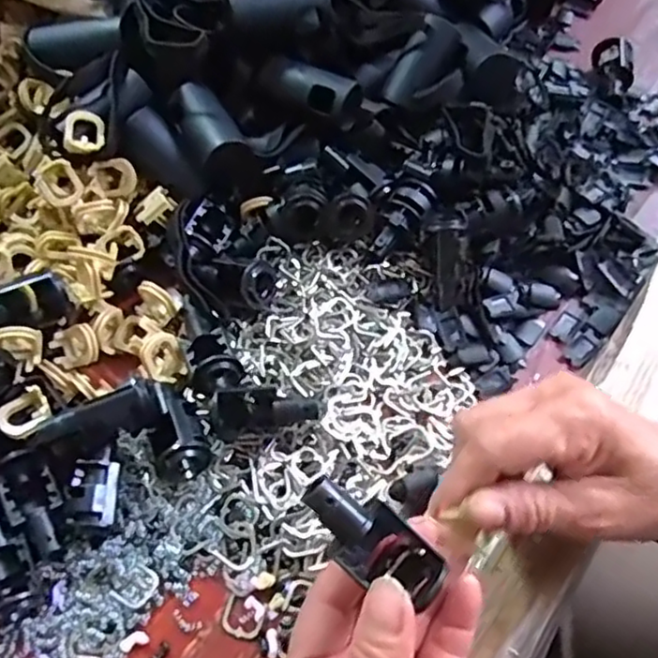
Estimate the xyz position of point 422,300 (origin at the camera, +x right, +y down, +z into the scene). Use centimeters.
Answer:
(5.4, -1.6, 37.1)

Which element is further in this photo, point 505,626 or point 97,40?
point 97,40

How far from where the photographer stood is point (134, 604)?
29.6 centimetres

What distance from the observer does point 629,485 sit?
238 millimetres

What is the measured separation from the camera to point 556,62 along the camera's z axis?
47.7 cm

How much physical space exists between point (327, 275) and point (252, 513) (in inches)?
5.44

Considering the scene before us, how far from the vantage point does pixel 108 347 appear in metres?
0.357

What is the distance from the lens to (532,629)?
28.3 centimetres

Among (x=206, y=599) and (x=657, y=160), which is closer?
(x=206, y=599)

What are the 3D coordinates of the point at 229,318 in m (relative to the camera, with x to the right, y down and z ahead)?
(-0.056, -0.006, 0.363)

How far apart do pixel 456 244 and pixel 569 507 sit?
16.3cm

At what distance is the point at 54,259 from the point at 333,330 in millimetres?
170

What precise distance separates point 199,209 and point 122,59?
4.00 inches

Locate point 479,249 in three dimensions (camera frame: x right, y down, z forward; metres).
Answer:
(0.086, -0.046, 0.371)

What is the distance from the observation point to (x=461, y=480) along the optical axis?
0.242m

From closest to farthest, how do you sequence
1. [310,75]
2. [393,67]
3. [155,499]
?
[155,499] < [310,75] < [393,67]

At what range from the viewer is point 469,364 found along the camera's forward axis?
14.00 inches

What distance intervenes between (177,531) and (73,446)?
0.211ft

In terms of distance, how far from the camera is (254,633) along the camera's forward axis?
29.3 cm

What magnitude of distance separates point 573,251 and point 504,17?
0.203 meters

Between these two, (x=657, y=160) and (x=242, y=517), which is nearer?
(x=242, y=517)

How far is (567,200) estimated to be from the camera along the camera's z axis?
0.385 m

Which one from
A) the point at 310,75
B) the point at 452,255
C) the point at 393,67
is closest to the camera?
the point at 452,255
